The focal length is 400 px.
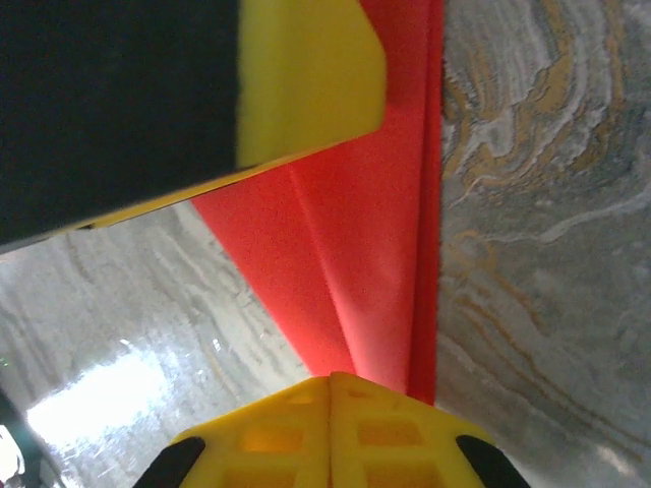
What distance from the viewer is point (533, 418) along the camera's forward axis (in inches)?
3.31

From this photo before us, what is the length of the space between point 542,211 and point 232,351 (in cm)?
10.5

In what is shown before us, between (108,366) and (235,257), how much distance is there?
0.393 feet

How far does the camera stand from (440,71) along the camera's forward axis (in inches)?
3.19

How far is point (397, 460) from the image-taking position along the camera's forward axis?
0.191 feet

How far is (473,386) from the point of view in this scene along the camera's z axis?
0.296ft

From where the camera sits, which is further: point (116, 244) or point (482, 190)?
point (116, 244)

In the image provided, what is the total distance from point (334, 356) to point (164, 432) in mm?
120

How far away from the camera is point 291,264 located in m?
0.10

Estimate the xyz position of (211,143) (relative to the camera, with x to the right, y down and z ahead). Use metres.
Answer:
(-0.014, -0.012, 0.046)

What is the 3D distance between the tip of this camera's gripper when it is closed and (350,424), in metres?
0.03

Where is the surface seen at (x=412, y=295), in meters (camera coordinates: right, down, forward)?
(0.018, 0.011, 0.085)

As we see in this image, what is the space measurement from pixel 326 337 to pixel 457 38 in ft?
0.24

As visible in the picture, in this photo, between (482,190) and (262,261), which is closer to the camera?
(482,190)

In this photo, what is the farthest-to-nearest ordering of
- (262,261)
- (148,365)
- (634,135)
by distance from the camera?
(148,365), (262,261), (634,135)

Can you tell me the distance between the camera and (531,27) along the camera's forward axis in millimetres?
71

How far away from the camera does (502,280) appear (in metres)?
0.08

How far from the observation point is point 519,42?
73 mm

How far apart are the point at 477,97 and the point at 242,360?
0.348 feet

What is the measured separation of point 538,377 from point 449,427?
0.094 feet

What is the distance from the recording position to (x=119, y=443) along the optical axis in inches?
8.01

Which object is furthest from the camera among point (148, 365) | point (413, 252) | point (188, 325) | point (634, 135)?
point (148, 365)

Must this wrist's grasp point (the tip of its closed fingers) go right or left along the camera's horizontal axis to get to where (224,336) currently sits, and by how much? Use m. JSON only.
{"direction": "left", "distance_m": 0.037}

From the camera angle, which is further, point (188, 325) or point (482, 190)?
point (188, 325)

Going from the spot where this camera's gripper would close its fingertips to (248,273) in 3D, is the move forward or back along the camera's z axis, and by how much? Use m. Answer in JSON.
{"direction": "forward", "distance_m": 0.025}

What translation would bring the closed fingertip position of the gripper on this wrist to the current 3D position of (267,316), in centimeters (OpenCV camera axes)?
(-2.0, -1.3, 3.1)

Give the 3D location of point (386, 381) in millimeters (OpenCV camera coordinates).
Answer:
(13, 31, 90)
